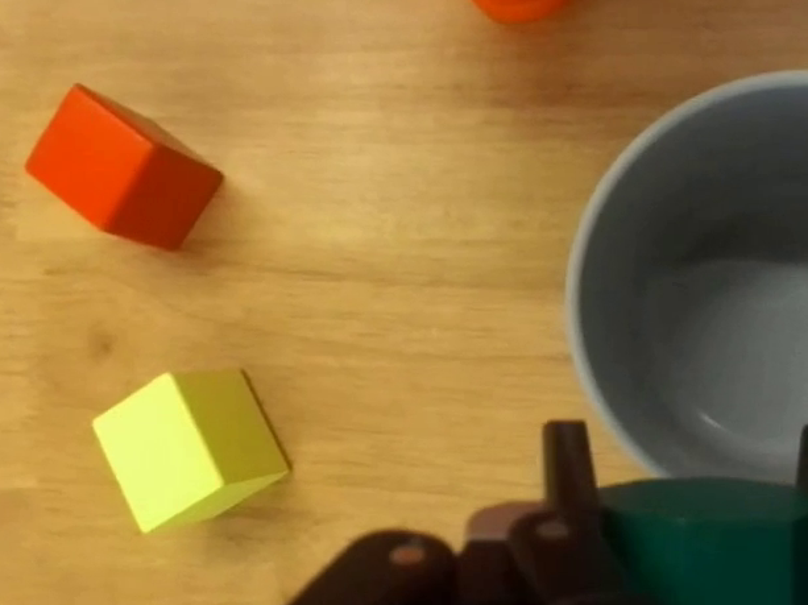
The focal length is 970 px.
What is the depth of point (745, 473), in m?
0.230
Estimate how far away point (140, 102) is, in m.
0.291
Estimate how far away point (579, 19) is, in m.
0.258
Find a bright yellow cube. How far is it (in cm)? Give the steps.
Pixel: (187, 444)
Endpoints: (116, 481), (261, 408)
Apparent size = √((261 − 116)² + (481 − 408)²) = 162 px
Actual size ≈ 4.2 cm
Distance = focal length × actual size / apparent size = 970 × 4.2 / 162 = 25.1 cm
